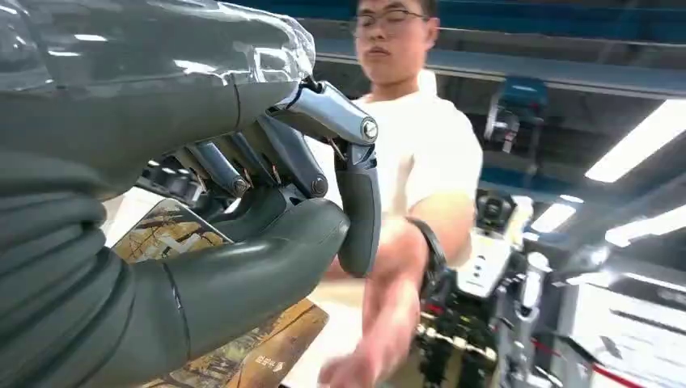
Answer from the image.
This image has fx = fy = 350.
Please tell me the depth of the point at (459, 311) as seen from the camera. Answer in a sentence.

The distance between the lens and the point at (459, 311) is 1.87 m.

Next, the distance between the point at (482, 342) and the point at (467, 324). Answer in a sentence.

The distance separating the point at (482, 342) and the point at (467, 324) is roughly 0.11 m.

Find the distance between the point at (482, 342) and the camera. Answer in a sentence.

The z-distance from the camera to the point at (482, 342) is 1.80 m.

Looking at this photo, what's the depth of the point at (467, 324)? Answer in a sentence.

In this image, the depth of the point at (467, 324) is roughly 1.83 m.

